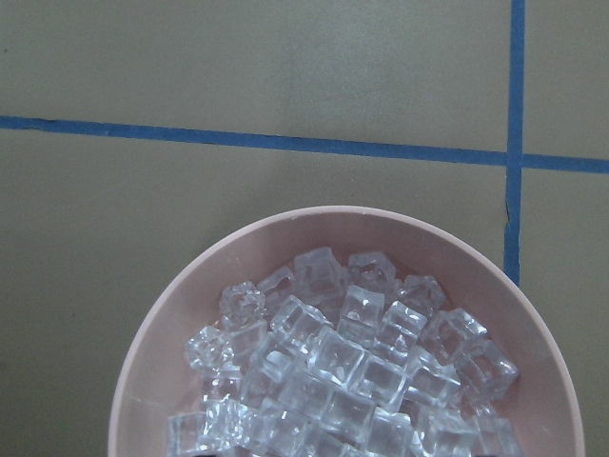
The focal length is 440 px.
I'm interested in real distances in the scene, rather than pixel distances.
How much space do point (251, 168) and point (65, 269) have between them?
0.486 ft

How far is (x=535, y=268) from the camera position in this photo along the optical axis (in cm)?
29.0

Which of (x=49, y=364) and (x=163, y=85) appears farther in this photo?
(x=163, y=85)

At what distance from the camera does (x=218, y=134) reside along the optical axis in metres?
0.32

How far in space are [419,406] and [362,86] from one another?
214 millimetres

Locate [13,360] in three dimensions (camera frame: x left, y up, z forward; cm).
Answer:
(19.9, -9.1, 29.9)

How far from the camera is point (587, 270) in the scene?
28.7 cm

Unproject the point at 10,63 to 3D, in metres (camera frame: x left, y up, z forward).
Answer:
(0.227, 0.126, 0.337)

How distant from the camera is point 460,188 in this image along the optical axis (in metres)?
0.30

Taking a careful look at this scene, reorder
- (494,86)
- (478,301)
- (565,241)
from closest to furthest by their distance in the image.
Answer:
1. (478,301)
2. (565,241)
3. (494,86)

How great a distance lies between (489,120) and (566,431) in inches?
7.95

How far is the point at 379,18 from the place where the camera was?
325mm

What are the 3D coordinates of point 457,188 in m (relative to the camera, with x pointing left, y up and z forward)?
(-0.104, 0.027, 0.301)

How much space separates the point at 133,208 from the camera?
0.31 metres

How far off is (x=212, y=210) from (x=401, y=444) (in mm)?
186

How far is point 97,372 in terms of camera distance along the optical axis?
294 millimetres

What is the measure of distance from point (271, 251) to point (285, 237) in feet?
0.05

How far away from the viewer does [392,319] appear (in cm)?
23.7

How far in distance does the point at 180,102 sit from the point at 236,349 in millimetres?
186

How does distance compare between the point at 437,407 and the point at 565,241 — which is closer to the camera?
the point at 437,407

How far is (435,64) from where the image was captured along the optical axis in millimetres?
317

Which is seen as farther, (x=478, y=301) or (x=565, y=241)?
(x=565, y=241)

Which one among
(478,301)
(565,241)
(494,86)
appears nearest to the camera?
(478,301)
